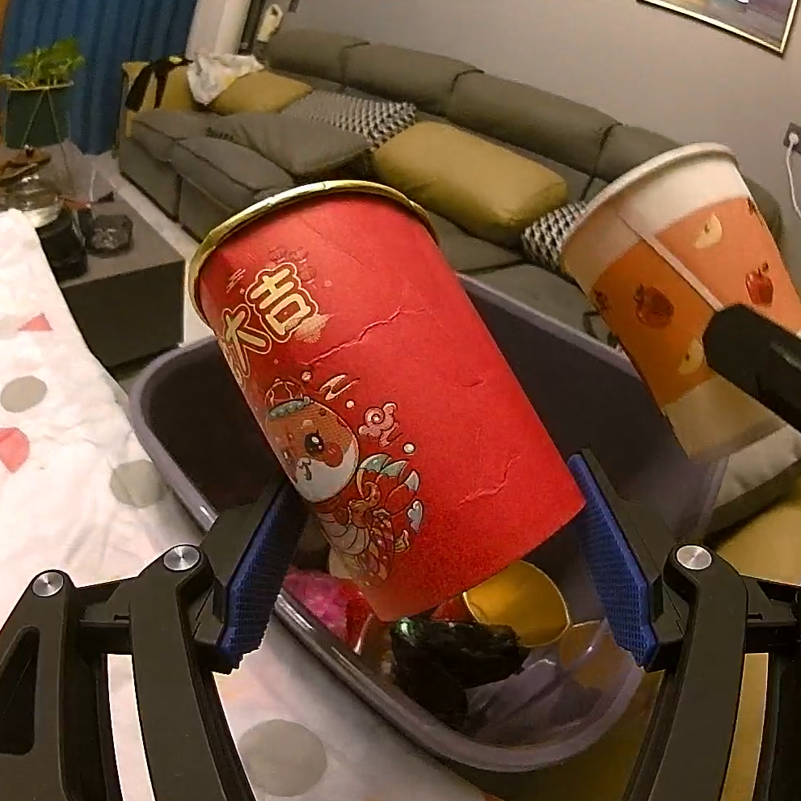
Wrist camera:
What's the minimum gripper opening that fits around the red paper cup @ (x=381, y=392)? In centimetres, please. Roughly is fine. 5 centimetres
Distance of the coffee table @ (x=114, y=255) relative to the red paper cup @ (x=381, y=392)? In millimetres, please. 933 millimetres or so.
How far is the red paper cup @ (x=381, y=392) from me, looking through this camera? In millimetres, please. Around 83 millimetres.
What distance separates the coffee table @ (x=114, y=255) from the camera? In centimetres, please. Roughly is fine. I'd estimate 78 centimetres.
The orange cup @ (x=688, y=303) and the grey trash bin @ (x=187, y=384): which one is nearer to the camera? That's the orange cup.
